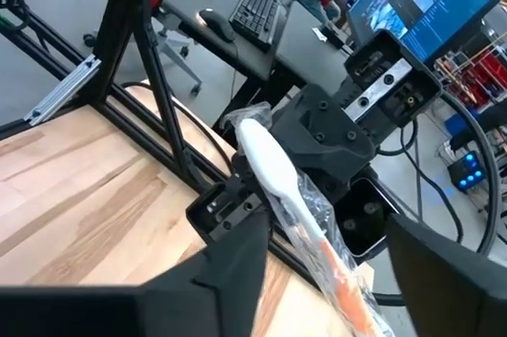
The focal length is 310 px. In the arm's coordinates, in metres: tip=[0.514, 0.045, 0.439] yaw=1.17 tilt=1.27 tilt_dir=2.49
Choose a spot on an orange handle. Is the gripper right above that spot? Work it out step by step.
Orange handle: at (348, 294)
Where the gripper would land: below the image
Error right in the image ≈ 0.030 m
Error up in the image ≈ -0.009 m (measured parallel to the ground, though from here the point appears above the landing spot)
Image right, in the arm's axes = (cos(yaw), sin(yaw)) = (cos(1.17), sin(1.17)) = (0.390, 0.921)
Image up, in the arm's axes = (-sin(yaw), cos(yaw)) = (-0.921, 0.390)
Move = error right × image right + error up × image up = 0.030 × (0.390, 0.921) + (-0.009) × (-0.921, 0.390) = (0.020, 0.024) m
New position = tip + move = (0.514, 0.045) + (0.020, 0.024) = (0.534, 0.069) m
Length of the move = √(0.020² + 0.024²) = 0.031 m
Lined up (within 0.02 m)? 0.031 ≥ 0.02, so no
